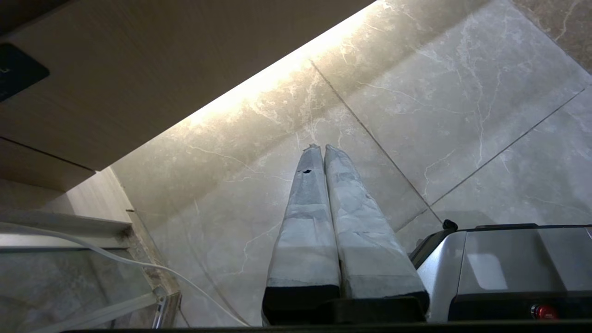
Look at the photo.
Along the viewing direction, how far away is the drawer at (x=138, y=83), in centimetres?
42.5 cm

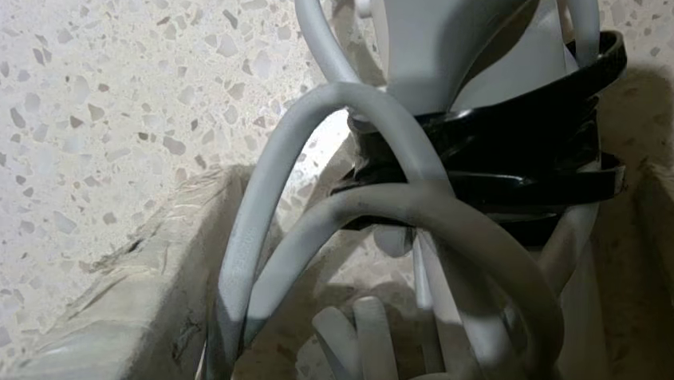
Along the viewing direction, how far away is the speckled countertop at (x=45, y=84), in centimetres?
15.6 cm

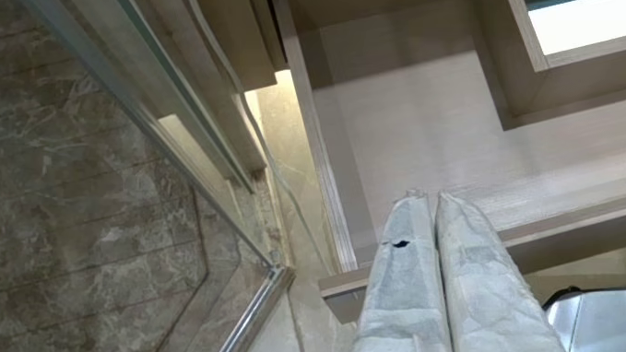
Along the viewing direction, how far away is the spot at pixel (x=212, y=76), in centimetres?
68.9 cm

